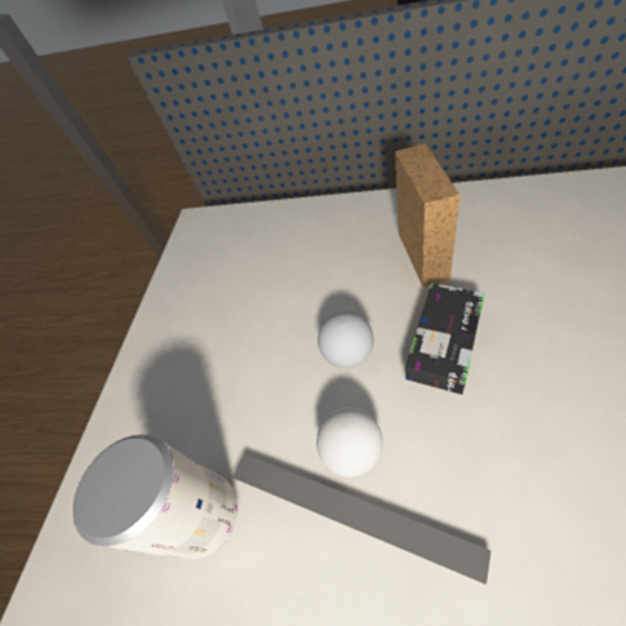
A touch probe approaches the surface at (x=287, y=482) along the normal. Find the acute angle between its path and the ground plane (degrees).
90 degrees.

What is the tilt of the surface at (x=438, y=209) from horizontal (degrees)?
90 degrees.

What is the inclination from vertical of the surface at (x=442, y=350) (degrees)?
90 degrees.

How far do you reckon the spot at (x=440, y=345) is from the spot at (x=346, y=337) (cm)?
9.1 centimetres.

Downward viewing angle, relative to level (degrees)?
52 degrees.

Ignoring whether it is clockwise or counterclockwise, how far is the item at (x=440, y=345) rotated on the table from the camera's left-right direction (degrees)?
67 degrees.

